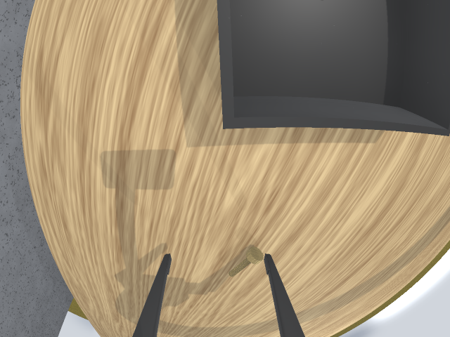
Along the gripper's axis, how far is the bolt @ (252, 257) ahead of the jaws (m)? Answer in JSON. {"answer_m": 0.007}
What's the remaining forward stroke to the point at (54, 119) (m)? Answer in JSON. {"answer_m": 0.018}
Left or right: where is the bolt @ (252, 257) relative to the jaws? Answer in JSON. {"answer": "right"}
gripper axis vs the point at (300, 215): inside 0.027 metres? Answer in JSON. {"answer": false}
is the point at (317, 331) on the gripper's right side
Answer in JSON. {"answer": true}
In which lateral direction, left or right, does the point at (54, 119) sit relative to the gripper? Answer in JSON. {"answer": "left"}
